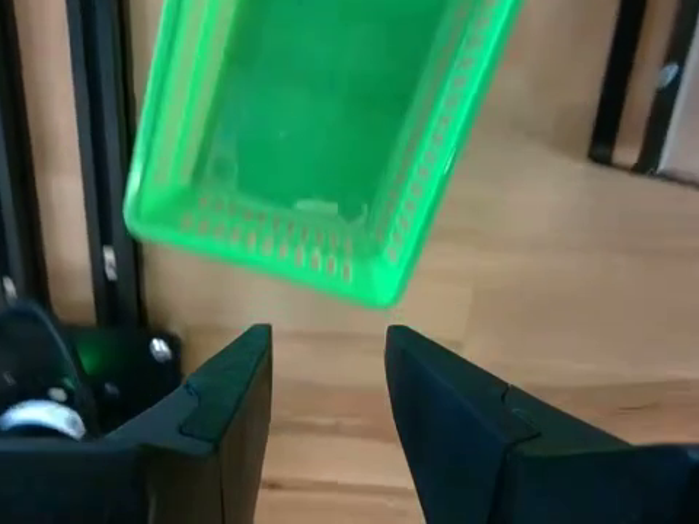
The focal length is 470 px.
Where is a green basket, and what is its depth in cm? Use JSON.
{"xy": [315, 95], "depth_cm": 21.9}
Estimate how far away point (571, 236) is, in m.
0.23
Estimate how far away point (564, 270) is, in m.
0.24
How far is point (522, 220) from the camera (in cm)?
23.1
